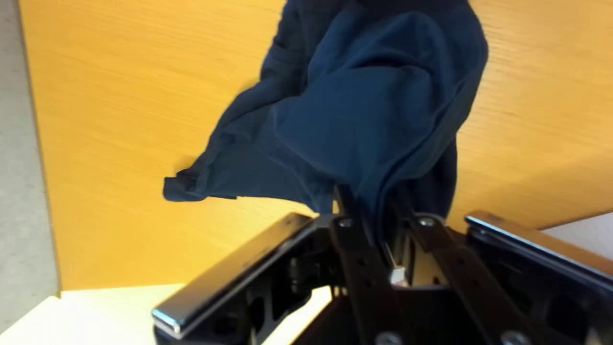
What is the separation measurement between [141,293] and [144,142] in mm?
296

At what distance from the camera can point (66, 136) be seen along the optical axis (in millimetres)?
523

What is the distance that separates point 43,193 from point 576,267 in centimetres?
70.1

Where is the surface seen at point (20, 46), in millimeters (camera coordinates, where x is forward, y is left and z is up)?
(473, 385, 170)

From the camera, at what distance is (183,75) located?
1.401ft

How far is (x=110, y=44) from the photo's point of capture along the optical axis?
1.444ft

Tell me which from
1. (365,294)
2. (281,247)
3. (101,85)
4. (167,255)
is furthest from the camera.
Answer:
(167,255)

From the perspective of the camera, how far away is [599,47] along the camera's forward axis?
30.2 centimetres

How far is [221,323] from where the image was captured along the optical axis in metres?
0.090

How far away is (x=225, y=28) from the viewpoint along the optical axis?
390mm

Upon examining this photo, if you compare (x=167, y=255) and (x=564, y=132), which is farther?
(x=167, y=255)

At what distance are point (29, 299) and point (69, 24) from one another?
0.488m

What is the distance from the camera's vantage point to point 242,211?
1.583ft

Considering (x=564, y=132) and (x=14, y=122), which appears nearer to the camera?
(x=564, y=132)

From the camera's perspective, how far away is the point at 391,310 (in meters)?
0.079

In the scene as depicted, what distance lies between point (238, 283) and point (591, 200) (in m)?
0.397

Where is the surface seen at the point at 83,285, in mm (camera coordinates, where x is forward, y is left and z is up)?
(661, 420, -211)

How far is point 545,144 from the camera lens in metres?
0.344

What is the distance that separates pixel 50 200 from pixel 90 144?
16.2cm

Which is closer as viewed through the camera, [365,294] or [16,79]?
[365,294]

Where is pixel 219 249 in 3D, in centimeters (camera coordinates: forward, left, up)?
(52.3, 13.1, -11.3)

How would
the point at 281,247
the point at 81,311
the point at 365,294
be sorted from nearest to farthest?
1. the point at 365,294
2. the point at 281,247
3. the point at 81,311

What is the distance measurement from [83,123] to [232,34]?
277 mm
